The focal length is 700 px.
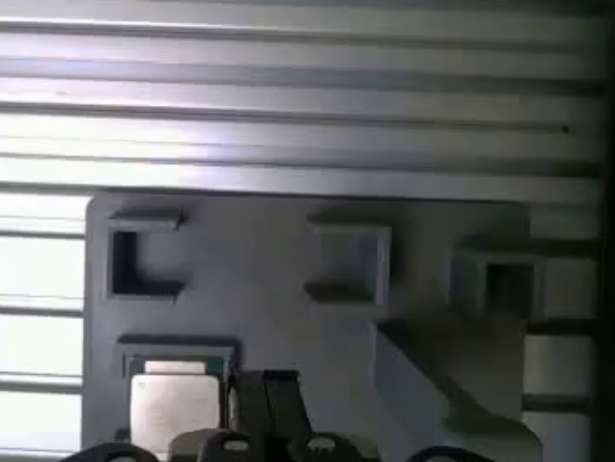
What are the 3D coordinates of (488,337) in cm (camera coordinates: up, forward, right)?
(-5.2, 36.4, 8.7)

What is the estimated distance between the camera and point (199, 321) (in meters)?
0.345

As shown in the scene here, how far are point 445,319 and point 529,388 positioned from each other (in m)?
0.058

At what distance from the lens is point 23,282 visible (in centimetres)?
33.9

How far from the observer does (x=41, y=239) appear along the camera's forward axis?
0.338 m

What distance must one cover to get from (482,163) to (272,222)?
0.109 m

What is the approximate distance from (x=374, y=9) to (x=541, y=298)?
15.5 cm

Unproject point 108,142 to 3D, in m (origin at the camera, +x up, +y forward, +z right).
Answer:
(0.044, 0.337, -0.099)

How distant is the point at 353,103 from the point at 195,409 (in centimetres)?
16.7

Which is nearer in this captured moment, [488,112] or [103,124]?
[103,124]

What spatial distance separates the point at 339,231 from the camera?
0.314 metres

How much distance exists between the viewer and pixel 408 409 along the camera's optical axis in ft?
0.955

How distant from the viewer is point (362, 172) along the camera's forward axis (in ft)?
1.159

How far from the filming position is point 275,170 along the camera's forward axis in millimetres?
348

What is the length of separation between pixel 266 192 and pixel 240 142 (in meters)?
0.028

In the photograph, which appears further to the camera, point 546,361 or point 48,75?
point 546,361

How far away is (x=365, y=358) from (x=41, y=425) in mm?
167

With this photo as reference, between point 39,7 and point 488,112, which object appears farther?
point 488,112

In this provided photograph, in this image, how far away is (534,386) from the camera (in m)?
0.375

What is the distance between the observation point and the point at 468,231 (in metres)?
0.358

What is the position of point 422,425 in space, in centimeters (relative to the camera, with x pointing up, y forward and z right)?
(-7.0, 26.6, 4.1)
